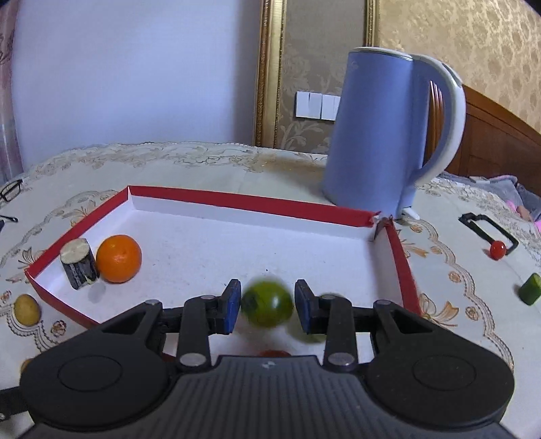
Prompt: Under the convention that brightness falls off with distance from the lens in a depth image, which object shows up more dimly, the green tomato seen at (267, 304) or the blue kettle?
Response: the blue kettle

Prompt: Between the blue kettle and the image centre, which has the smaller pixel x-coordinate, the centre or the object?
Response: the centre

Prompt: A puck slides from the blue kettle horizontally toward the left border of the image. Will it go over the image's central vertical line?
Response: yes

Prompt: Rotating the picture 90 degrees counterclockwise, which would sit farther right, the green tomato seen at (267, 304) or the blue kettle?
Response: the green tomato

